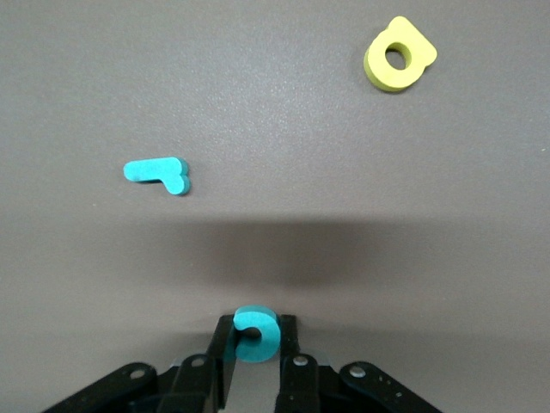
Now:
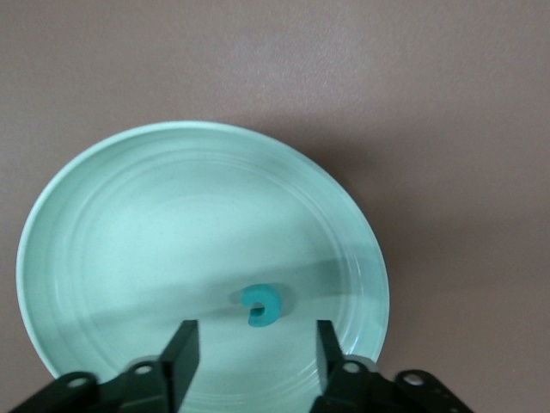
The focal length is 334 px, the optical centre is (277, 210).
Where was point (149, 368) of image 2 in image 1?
on the gripper
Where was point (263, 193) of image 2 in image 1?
out of view
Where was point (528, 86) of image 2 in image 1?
out of view
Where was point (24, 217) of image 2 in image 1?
out of view
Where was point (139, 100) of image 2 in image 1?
out of view
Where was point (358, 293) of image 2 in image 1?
out of view
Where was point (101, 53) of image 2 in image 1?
out of view
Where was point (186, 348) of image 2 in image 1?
on the gripper
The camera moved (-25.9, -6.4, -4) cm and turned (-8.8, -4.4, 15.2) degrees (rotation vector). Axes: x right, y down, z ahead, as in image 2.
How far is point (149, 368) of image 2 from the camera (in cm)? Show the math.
Match in image 1: it moves with the camera, so can't triangulate
Depth ≈ 11.4 cm
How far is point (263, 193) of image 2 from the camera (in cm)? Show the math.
Match in image 1: out of view, so can't triangulate
Depth ≈ 17.6 cm
